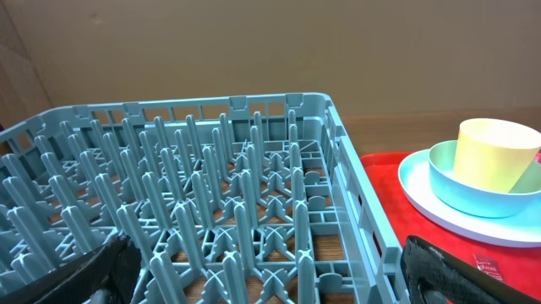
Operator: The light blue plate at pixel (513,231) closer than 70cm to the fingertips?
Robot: yep
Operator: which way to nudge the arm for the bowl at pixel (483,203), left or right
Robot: right
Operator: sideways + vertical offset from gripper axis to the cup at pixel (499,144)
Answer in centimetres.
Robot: right 24.3cm and down 4.7cm
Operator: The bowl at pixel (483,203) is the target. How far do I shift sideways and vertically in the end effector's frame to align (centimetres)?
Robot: right 23.5cm and down 10.9cm
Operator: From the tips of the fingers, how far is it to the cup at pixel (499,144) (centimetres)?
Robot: 31.3cm
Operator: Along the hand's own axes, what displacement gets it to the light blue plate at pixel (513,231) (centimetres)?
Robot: right 26.4cm, down 13.4cm and forward 15.7cm
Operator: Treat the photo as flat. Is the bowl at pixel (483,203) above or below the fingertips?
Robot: above
